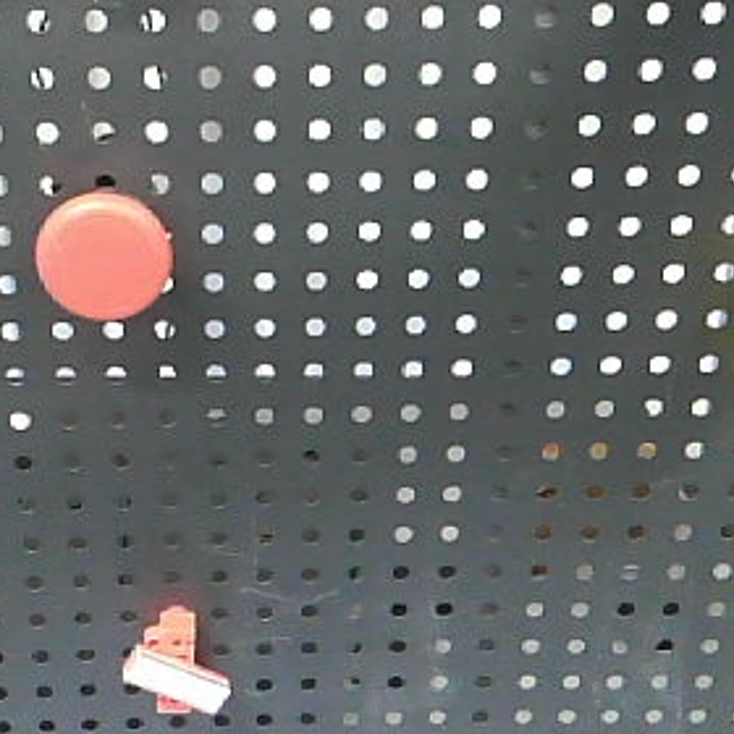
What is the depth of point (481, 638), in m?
0.457
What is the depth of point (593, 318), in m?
0.405
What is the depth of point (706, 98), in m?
0.378
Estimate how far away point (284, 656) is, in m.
0.460
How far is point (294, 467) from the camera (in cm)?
42.8
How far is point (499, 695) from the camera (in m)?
0.469
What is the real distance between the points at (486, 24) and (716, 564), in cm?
20.8
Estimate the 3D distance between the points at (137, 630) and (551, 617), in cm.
14.6
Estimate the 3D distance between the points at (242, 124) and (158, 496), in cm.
12.8
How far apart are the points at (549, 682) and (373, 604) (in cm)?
7.4
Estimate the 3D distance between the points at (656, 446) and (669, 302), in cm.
5.2
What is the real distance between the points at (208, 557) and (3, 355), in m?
0.100
